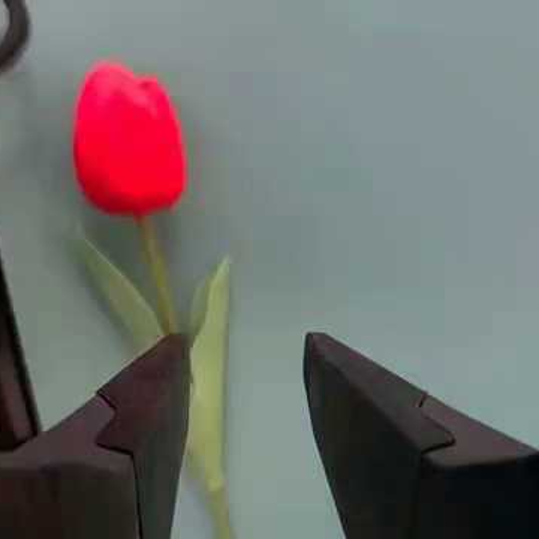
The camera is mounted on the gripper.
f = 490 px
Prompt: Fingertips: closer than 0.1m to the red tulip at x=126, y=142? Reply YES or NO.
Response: YES

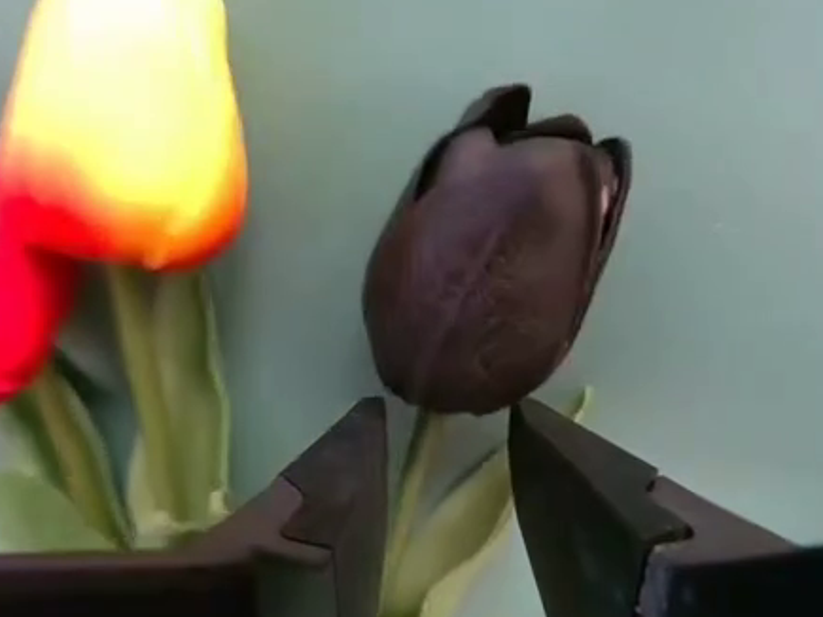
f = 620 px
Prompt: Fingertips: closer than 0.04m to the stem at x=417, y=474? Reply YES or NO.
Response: YES

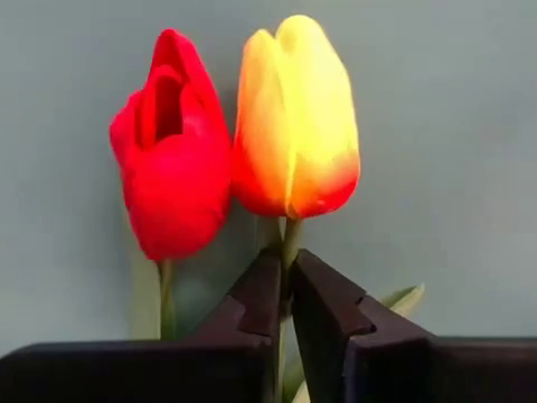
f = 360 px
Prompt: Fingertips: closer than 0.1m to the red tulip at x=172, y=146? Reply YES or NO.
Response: YES

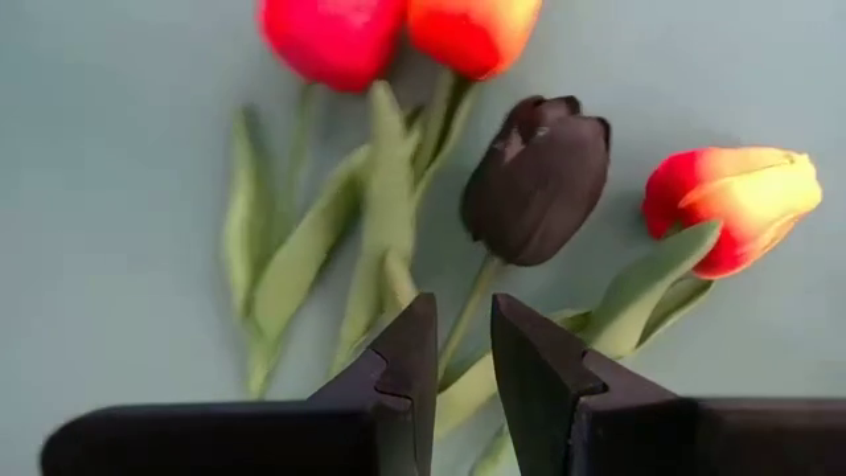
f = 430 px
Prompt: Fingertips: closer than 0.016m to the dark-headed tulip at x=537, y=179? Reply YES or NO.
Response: NO

